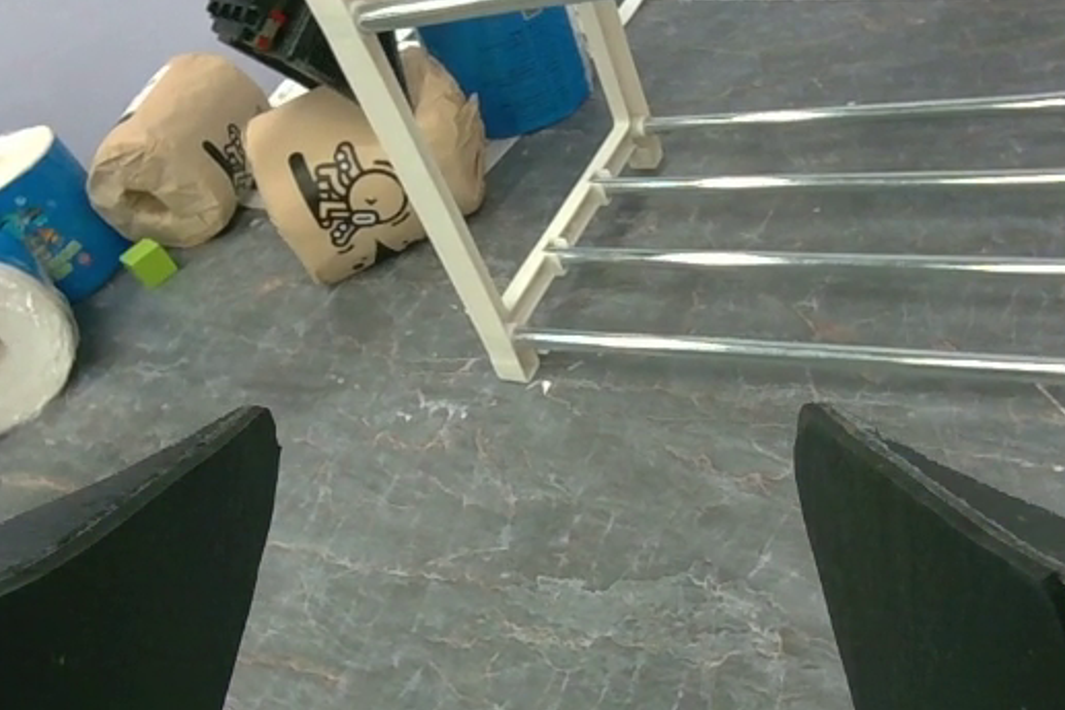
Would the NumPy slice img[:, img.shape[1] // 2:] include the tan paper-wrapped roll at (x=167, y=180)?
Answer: no
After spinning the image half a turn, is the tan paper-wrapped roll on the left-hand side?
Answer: no
